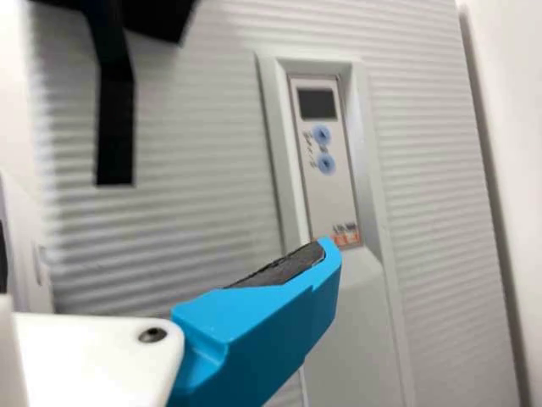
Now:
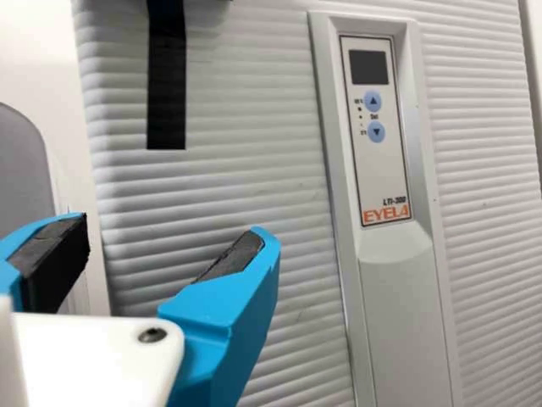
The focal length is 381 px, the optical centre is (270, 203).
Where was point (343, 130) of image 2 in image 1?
[292, 163]
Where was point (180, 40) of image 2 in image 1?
[129, 83]
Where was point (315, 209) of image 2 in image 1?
[265, 240]
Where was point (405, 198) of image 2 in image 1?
[355, 226]
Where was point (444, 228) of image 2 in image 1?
[394, 253]
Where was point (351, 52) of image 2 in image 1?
[299, 90]
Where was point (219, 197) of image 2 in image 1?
[169, 231]
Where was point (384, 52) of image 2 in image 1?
[331, 90]
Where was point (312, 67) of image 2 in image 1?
[261, 104]
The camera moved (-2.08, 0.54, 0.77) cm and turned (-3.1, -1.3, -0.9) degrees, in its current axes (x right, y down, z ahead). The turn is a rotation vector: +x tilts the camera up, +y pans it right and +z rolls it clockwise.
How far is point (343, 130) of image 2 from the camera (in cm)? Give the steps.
In image 1: (292, 163)
Lens distortion: small
Without the rotation = (292, 163) rotated by (3.1, 1.3, 0.9) degrees = (302, 142)
Parallax in x = 302 - 343 = -41 px
Pixels from centre = 302 - 270 = 32 px
Depth = (focal length × move right - pixels from centre × move ahead) / parallax = (381 × (-2.08) - 32 × 0.77) / (-41) = (-792.48 - 24.64) / (-41) = -817.12 / (-41) = 19.9 cm
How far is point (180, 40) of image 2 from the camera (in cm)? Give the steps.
In image 1: (129, 83)
Lens distortion: small
Without the rotation = (129, 83) rotated by (3.1, 1.3, 0.9) degrees = (138, 59)
Parallax in x = 138 - 180 = -42 px
Pixels from centre = 138 - 270 = -132 px
Depth = (focal length × move right - pixels from centre × move ahead) / parallax = (381 × (-2.08) - (-132) × 0.77) / (-42) = (-792.48 - (-101.64)) / (-42) = -690.84 / (-42) = 16.4 cm
